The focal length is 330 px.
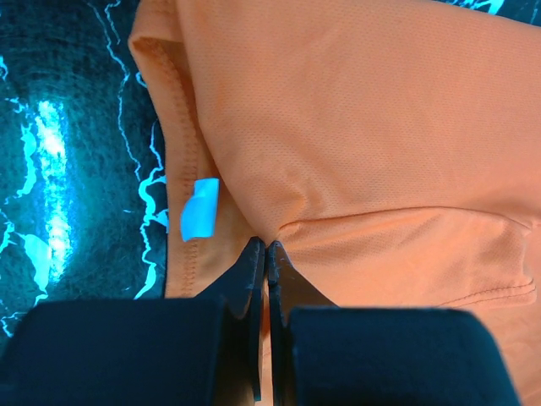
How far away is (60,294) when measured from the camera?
0.463 feet

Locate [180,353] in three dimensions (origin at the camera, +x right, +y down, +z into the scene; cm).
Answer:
(-0.9, 1.4, 3.2)

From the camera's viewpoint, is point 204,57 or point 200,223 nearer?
point 204,57

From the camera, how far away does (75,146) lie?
0.395 ft

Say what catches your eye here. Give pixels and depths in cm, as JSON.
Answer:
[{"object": "white label", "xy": [199, 209], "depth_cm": 14.1}]

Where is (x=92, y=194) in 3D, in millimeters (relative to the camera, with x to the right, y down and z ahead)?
(-71, -4, 129)

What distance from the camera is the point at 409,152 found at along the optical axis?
0.164m

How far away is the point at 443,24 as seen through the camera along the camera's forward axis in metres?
0.143

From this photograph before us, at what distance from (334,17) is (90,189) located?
11.7cm

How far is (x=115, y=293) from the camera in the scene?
0.489ft

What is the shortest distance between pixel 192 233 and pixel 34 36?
0.087m

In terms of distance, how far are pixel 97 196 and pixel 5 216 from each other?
0.033 metres

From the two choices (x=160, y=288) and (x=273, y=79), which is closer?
(x=273, y=79)

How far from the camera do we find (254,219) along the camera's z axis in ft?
0.486

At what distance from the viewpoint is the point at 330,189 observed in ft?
0.517

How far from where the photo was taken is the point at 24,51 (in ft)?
0.344

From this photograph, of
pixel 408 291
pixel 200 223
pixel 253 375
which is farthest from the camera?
pixel 408 291

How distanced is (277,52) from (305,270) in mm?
104
